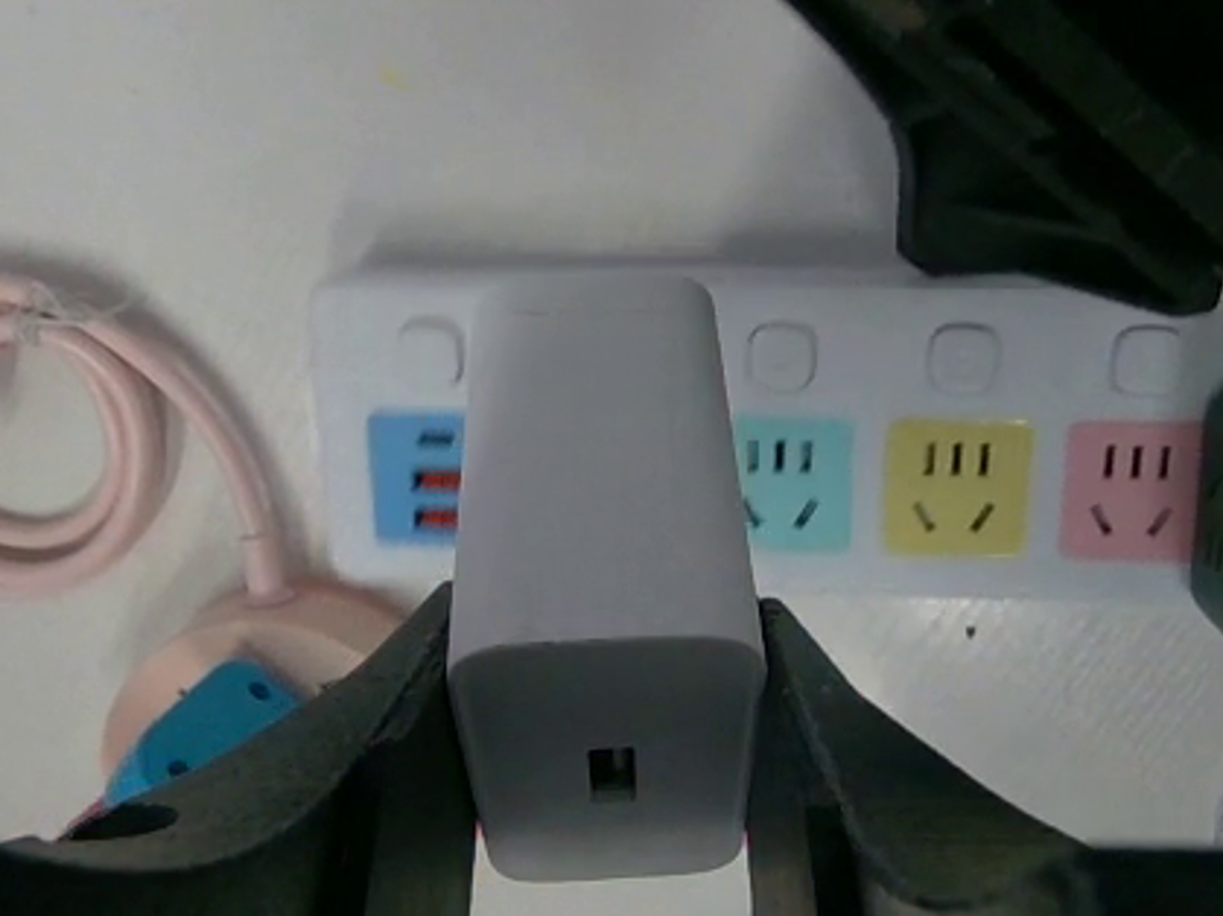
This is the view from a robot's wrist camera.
the white charger at (608, 666) → the white power strip at (947, 439) length	0.174 m
the white charger grip opening	0.030 m
the white charger z-depth	0.112 m
distance camera to the white power strip	0.269 m
the white charger long side	0.073 m
